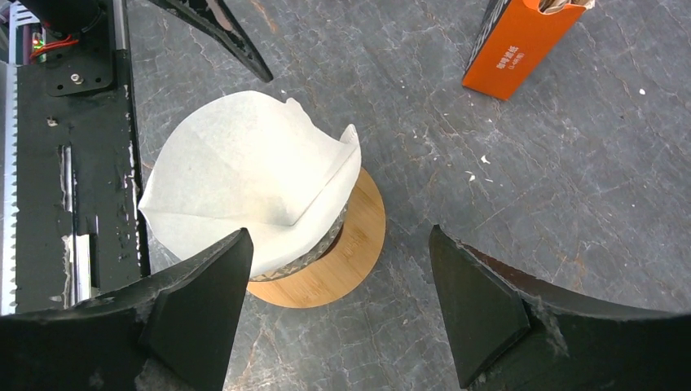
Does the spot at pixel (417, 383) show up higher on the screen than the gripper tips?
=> no
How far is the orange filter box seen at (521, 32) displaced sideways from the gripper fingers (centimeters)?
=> 15.0 cm right
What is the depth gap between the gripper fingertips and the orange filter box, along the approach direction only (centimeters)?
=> approx. 20.9 cm
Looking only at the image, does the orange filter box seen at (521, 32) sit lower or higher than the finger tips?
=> higher
